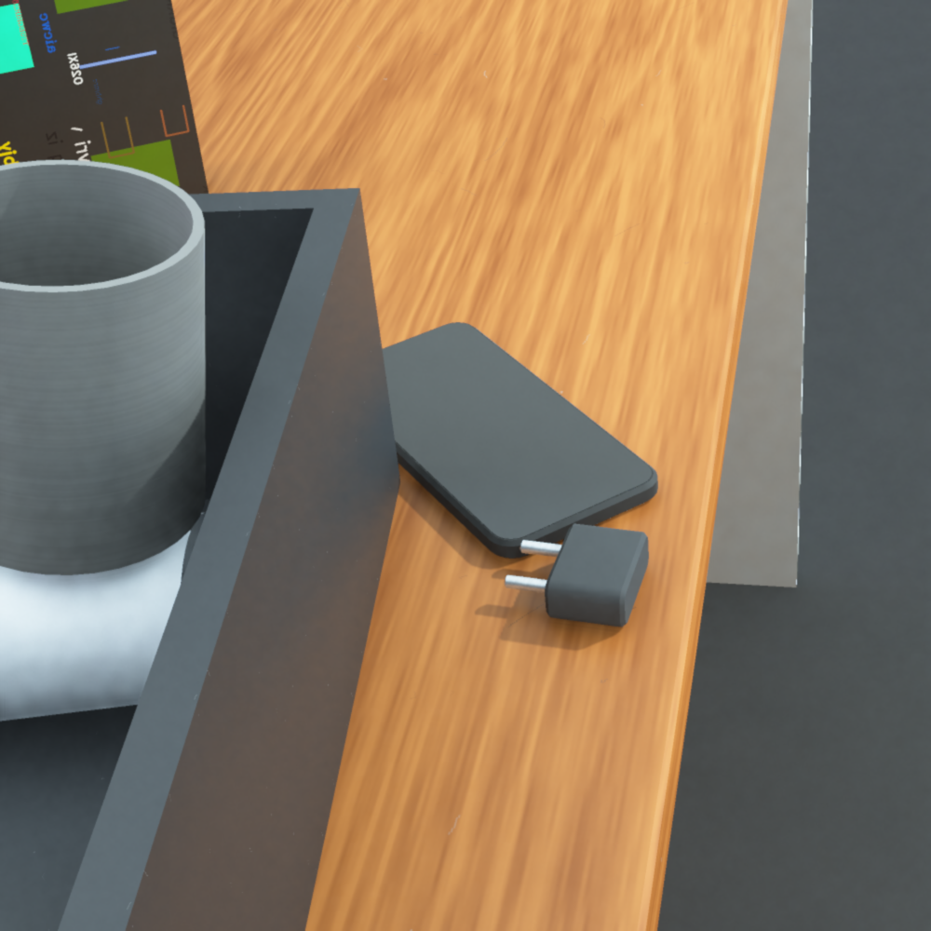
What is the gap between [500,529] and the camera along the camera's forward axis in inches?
23.68

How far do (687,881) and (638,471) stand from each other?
0.697m

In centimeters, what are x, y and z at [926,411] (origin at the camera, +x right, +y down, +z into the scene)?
(44.5, -5.3, 168.9)

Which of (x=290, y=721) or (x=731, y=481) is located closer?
(x=290, y=721)

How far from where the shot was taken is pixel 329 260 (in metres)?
0.535

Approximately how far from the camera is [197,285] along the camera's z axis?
47.5 centimetres

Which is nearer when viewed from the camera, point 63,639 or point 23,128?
point 63,639

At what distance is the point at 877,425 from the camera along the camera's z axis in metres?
1.677

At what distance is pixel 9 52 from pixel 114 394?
1.191 feet

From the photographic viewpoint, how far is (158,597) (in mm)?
502

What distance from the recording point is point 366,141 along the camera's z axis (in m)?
0.884

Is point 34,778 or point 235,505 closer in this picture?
point 235,505

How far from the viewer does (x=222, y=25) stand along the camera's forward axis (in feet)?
3.391

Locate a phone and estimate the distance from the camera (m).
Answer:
[504, 442], 0.643 m

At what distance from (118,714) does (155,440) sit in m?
0.113

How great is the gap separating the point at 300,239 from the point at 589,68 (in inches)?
15.97

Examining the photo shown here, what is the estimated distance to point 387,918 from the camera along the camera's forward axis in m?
0.478

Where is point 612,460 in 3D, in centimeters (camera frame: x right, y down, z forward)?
(5.3, -0.2, 62.8)
